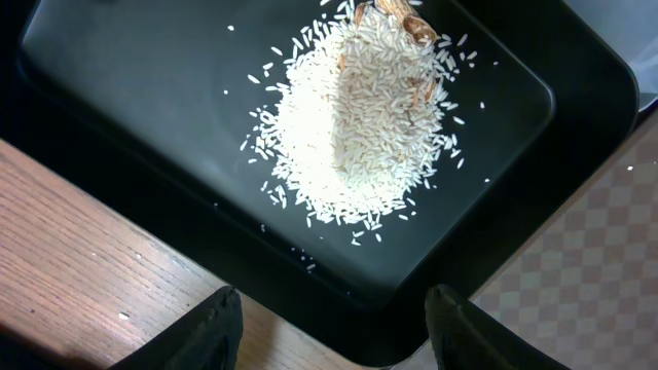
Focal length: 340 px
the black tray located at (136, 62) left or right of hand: left
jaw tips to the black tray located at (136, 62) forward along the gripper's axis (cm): 12
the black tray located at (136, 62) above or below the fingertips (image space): above
